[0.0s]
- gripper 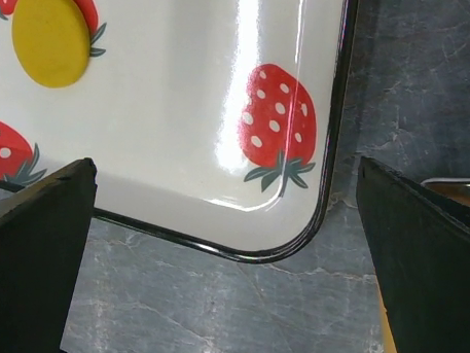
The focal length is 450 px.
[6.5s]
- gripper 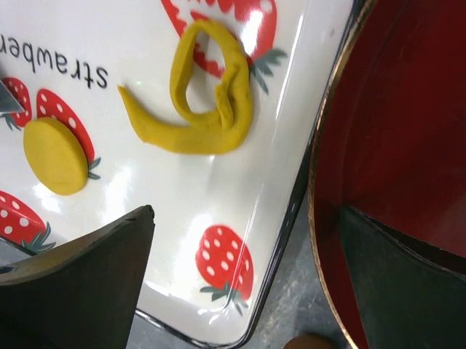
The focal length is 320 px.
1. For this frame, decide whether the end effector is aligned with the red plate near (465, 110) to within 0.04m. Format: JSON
{"estimate": false}
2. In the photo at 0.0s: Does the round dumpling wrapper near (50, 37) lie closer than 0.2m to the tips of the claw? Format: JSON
{"estimate": true}
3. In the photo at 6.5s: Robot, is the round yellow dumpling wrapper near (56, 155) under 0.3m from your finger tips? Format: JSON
{"estimate": true}
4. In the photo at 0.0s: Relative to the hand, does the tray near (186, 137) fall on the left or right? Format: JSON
{"estimate": "left"}
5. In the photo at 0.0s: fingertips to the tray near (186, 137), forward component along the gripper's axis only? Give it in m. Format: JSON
{"estimate_m": 0.059}
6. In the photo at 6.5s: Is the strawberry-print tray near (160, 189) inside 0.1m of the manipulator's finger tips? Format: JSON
{"estimate": true}
